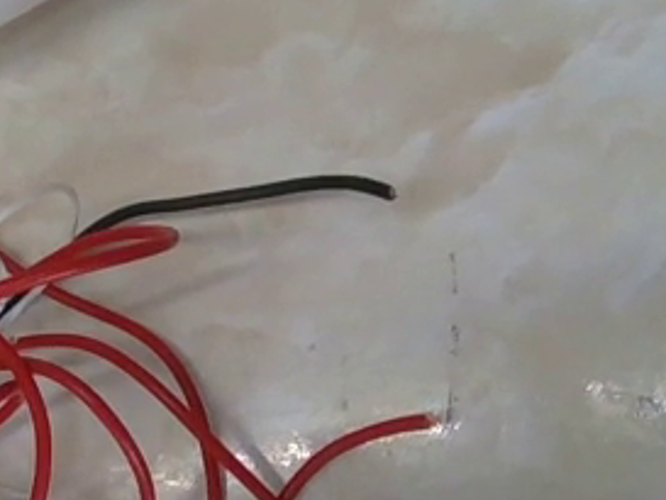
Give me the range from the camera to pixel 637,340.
The depth of pixel 637,340 is 0.210 meters.

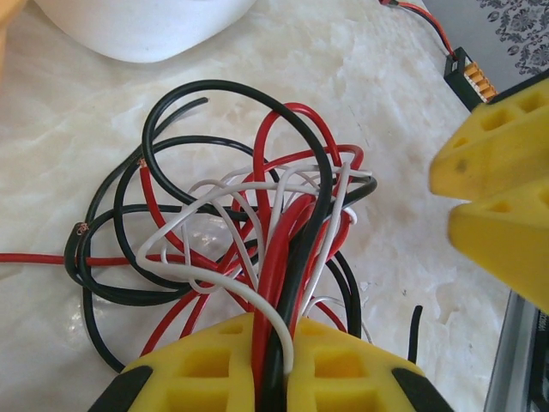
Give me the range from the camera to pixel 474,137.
The depth of pixel 474,137 is 0.123 meters.

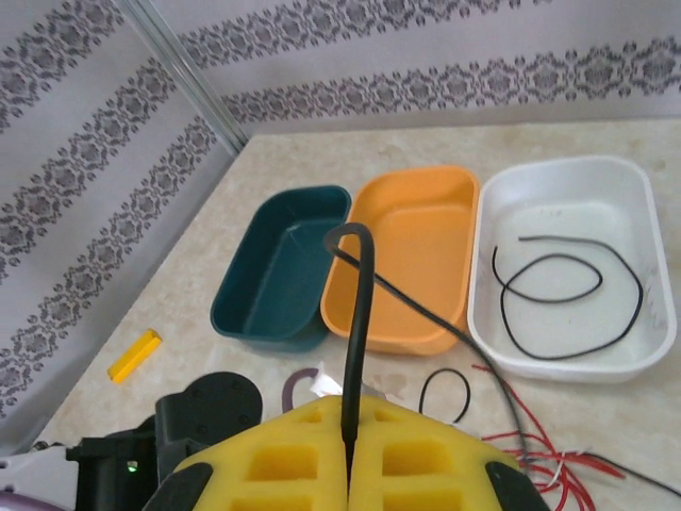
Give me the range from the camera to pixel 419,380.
The depth of pixel 419,380 is 0.452 meters.

